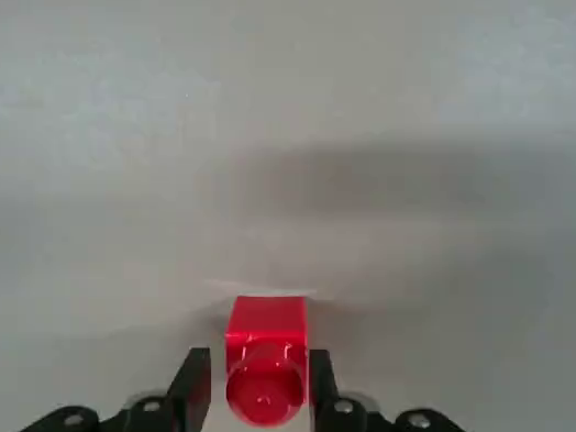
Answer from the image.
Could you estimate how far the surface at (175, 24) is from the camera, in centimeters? 16.9 centimeters or so.
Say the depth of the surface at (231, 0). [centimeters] Estimated at 16.8 centimeters.
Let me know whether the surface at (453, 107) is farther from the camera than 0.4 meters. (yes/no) No
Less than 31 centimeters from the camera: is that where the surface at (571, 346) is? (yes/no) Yes
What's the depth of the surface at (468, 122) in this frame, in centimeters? Close to 17.8 centimeters.
